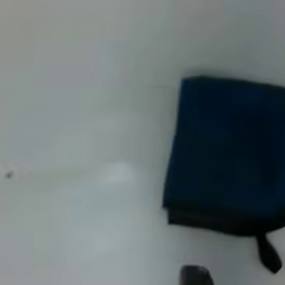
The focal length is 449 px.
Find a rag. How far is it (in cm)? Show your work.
Position in the image: (240, 152)
Edge pixels: (226, 233), (259, 83)
Apparent span = √((259 − 226)² + (233 − 83)²) = 154 px
Actual span ≈ 12.2 cm
Distance = focal length × actual span ÷ apparent span = 449 × 12.2 ÷ 154 = 35.6 cm
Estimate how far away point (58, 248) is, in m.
0.373
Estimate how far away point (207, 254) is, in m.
0.376
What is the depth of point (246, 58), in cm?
34.3
